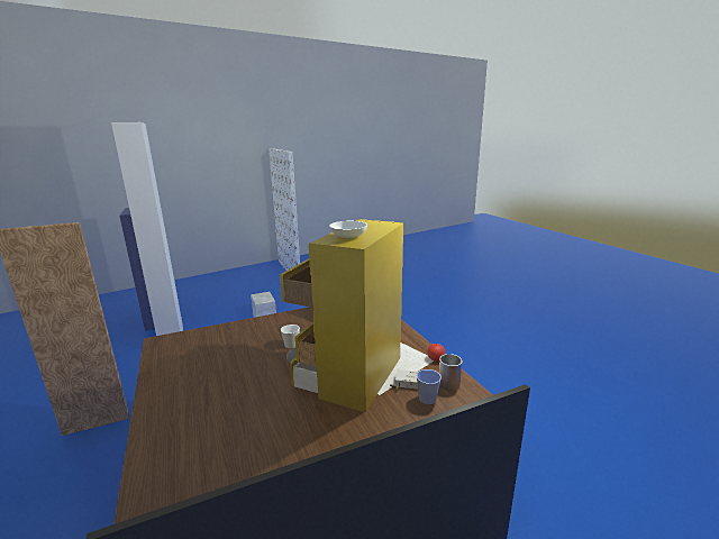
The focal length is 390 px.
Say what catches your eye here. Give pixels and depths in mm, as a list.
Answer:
- cup (428, 389): 1335 mm
- mug (449, 372): 1413 mm
- bowl (348, 233): 1217 mm
- box (407, 378): 1457 mm

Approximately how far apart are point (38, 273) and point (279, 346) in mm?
1185

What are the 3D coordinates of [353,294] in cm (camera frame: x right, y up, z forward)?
(-1.9, -7.8, 120.3)

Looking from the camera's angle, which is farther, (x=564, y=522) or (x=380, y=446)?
(x=564, y=522)

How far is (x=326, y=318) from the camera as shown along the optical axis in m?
1.27

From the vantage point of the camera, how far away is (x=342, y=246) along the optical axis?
46.11 inches

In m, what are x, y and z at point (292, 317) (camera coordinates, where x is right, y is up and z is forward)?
(-0.346, -0.247, 2.026)

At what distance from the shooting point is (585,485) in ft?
5.75

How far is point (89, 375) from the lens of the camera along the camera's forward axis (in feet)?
6.73

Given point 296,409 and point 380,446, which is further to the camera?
point 296,409

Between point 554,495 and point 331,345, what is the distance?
126.1 centimetres

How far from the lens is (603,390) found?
238.7 centimetres

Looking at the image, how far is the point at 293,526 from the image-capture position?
3.348 feet

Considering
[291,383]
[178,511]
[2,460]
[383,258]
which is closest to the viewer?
[178,511]

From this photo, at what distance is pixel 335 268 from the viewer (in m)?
1.20

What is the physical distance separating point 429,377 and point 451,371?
3.20 inches

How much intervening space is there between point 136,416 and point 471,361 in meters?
2.06

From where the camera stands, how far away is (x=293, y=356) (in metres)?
1.58
